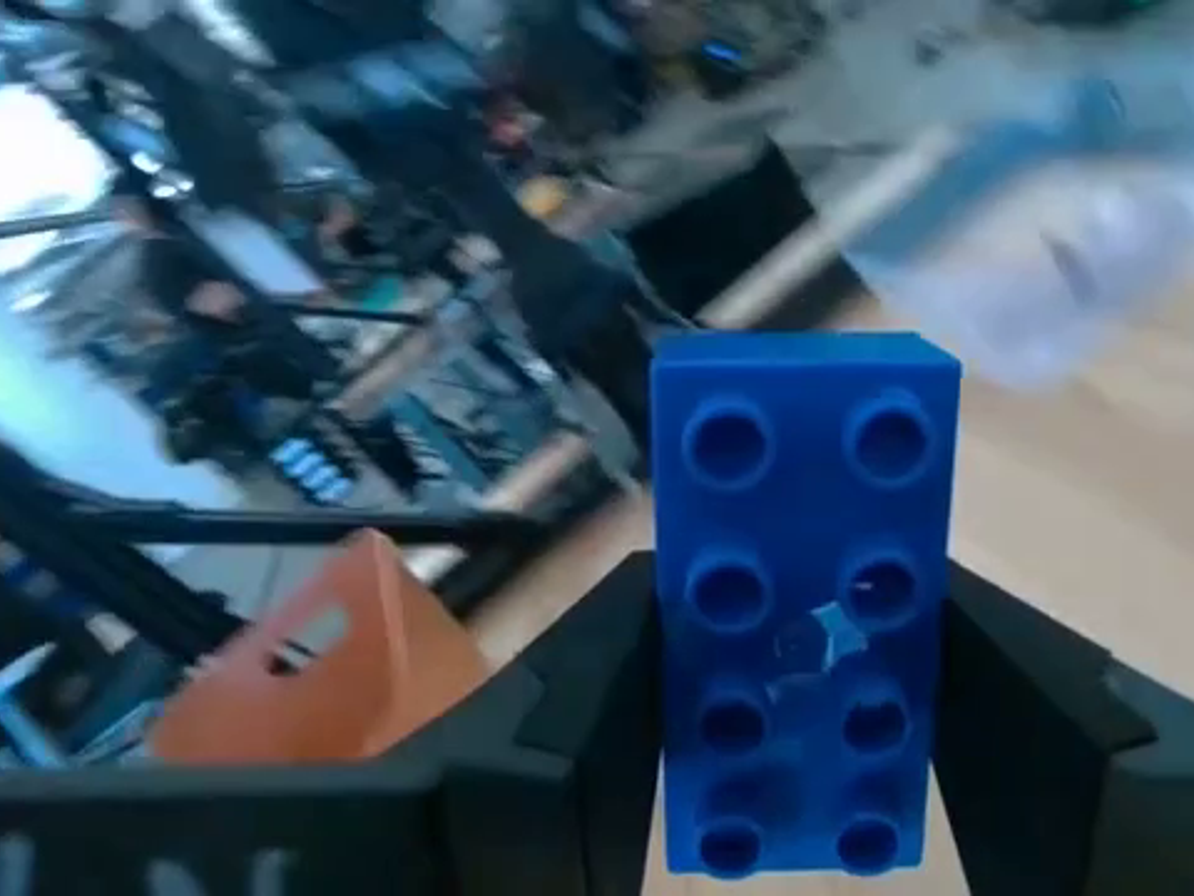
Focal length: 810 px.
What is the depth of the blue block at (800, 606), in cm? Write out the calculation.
True size ≈ 3.0 cm
Opposite edges: (660, 606), (939, 606)
Apparent size = 939 - 660 = 279 px
Distance from the camera = focal length * true size / apparent size = 810 * 3.0 / 279 = 8.7 cm
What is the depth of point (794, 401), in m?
0.081
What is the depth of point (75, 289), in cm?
351.9
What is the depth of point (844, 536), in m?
0.085
